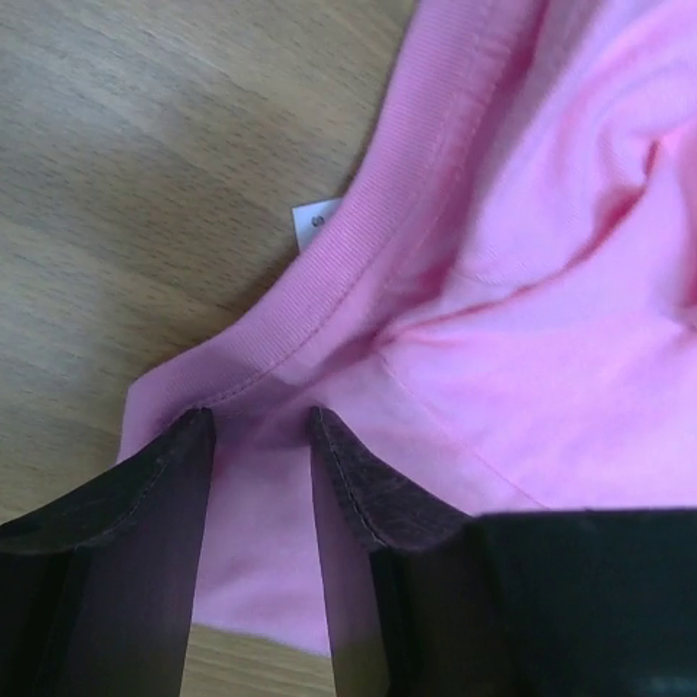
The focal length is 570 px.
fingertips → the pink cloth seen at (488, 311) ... 6.4 centimeters
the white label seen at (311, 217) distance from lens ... 13.9 centimeters
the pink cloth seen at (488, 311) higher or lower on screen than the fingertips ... higher
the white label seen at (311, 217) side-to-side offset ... 1.3 centimeters to the right
